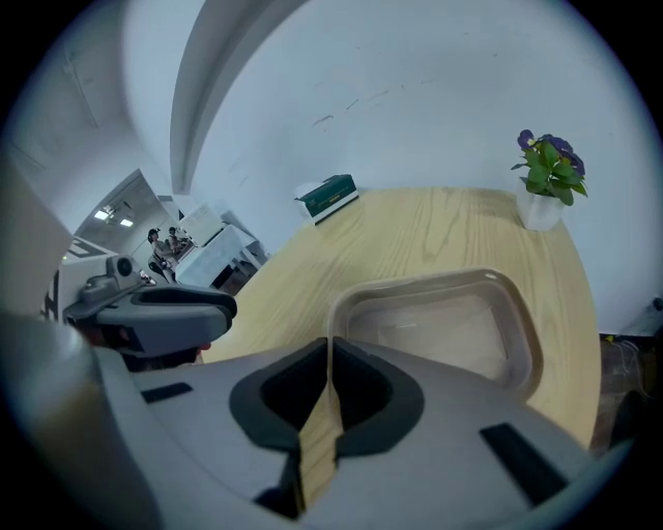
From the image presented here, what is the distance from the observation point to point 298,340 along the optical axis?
0.655 ft

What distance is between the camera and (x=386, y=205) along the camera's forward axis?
348 mm

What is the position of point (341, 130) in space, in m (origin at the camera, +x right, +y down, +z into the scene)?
(0.030, -0.371, 0.363)

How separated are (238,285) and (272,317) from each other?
2.005 meters

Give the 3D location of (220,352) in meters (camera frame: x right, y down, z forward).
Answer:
(-0.208, 0.169, 0.235)

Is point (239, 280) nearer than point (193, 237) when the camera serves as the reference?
No

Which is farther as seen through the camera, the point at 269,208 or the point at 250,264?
the point at 250,264

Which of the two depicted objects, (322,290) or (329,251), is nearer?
(322,290)

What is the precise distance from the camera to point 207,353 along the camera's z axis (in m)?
0.244

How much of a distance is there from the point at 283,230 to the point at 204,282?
0.738 meters

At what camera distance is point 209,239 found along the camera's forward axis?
103.4 centimetres

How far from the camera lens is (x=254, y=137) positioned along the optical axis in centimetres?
50.5

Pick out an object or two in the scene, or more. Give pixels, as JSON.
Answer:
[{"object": "tray", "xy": [445, 321]}]

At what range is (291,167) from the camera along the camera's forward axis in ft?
1.786

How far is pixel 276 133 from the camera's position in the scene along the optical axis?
0.453 m

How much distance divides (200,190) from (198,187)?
0.039 meters

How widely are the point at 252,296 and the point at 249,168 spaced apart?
2.277 feet

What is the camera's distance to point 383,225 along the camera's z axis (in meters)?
0.300
